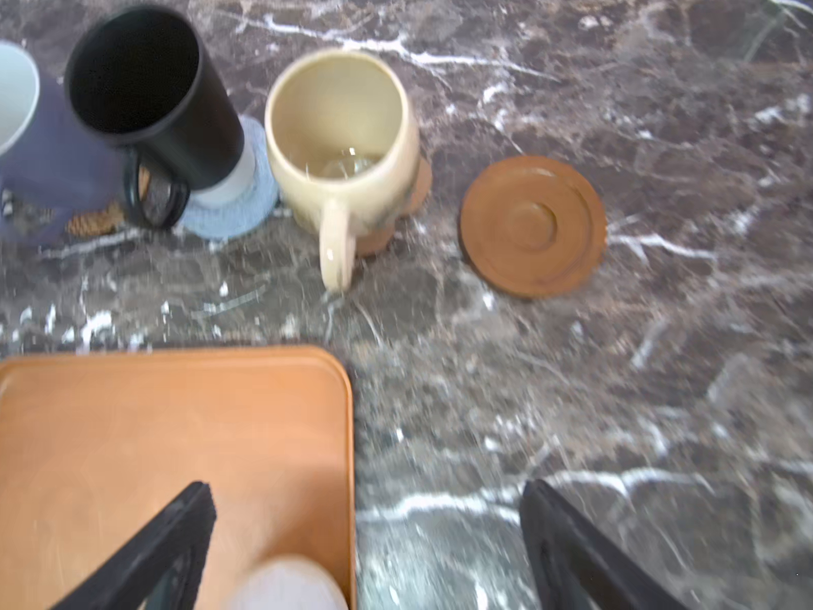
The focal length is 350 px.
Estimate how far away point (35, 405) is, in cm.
28.4
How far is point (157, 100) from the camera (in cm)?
26.4
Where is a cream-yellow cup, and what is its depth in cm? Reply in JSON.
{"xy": [343, 139], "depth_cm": 26.5}
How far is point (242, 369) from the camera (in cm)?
27.4
